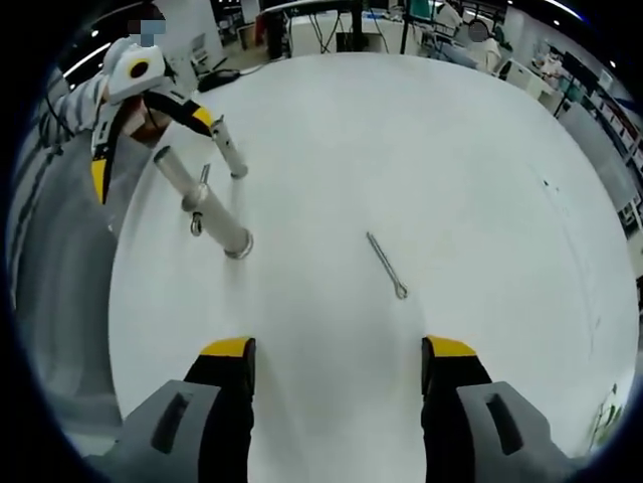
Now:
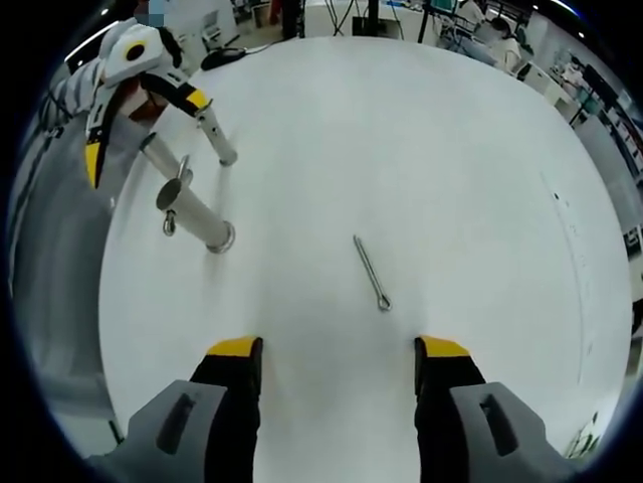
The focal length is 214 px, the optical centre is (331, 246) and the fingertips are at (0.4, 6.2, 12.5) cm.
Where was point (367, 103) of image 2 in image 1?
[361, 113]
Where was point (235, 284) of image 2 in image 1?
[256, 287]
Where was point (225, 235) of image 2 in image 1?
[244, 242]
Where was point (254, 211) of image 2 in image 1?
[270, 219]
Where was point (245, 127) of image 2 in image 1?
[251, 143]
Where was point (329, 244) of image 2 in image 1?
[343, 242]
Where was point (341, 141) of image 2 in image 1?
[342, 150]
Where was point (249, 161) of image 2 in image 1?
[259, 173]
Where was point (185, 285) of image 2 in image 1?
[204, 291]
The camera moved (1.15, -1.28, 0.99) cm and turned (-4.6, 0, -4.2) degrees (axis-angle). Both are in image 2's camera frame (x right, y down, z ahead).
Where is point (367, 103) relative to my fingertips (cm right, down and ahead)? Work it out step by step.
Same point in image 1: (361, 113)
Lens distortion: too large to triangulate
Depth ≈ 19.7 cm
Right of the camera ≈ 4.0 cm
Down from the camera ≈ -15.9 cm
Offset = (right, down, depth) − fingertips = (4.0, -15.9, 19.7) − (0.4, 6.2, 12.5) = (3.6, -22.1, 7.2) cm
Would the fingertips close on that exact spot? no
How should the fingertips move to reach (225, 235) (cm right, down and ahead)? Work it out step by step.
Same point in image 1: (244, 242)
Lens distortion: too large to triangulate
Depth ≈ 13.8 cm
Right of the camera ≈ -7.5 cm
Down from the camera ≈ -0.7 cm
Offset = (right, down, depth) − fingertips = (-7.5, -0.7, 13.8) − (0.4, 6.2, 12.5) = (-7.9, -6.9, 1.3) cm
Would the fingertips close on that exact spot? no
